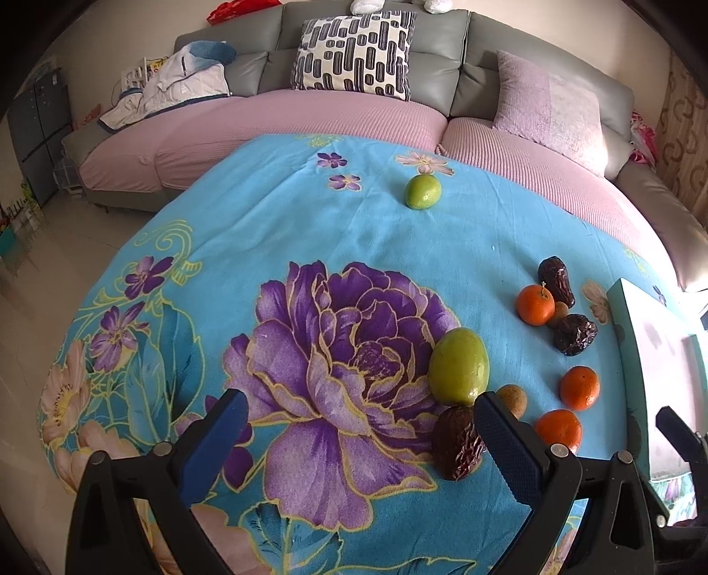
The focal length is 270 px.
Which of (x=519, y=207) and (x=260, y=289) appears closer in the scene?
(x=260, y=289)

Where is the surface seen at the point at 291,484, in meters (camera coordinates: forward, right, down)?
(0.125, -0.037, 0.095)

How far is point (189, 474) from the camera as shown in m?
0.056

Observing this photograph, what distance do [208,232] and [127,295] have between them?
100 millimetres

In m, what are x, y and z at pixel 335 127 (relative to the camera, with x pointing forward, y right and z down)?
(0.449, -0.047, -0.367)

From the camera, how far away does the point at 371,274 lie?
21.6 centimetres

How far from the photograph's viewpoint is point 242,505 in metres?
0.113

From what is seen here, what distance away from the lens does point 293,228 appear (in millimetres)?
239

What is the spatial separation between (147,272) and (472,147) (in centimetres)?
58.3

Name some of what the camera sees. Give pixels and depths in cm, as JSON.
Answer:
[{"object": "large green fruit", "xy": [459, 367], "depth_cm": 14.7}, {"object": "wrinkled dark date", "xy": [458, 442], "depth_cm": 12.6}, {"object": "small brown round fruit", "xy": [513, 398], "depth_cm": 14.5}]

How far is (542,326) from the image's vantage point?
0.200m

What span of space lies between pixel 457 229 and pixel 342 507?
267 millimetres

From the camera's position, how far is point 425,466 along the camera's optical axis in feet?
0.453

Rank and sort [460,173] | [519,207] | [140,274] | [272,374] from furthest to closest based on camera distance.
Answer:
1. [460,173]
2. [519,207]
3. [140,274]
4. [272,374]

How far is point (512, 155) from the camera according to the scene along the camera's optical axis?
0.431 metres

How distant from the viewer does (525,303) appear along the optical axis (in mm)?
195

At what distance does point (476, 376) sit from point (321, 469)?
0.103 m

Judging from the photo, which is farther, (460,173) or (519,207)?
(460,173)
